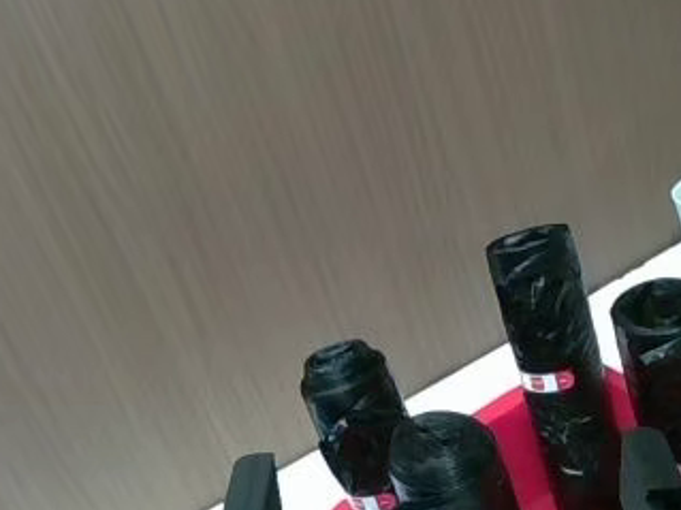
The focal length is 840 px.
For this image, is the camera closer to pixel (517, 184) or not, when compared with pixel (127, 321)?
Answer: No
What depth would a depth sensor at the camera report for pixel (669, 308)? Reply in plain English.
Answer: In this image, the depth of pixel (669, 308) is roughly 34.0 centimeters.
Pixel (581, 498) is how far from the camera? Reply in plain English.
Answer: The distance between the lens and pixel (581, 498) is 45.5 centimeters.
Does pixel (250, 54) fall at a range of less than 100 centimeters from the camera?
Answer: Yes
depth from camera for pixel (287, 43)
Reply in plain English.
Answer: Seen from the camera, pixel (287, 43) lies at a depth of 54.7 centimeters.
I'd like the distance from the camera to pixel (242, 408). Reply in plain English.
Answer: The camera sees pixel (242, 408) at a depth of 60.1 centimeters.
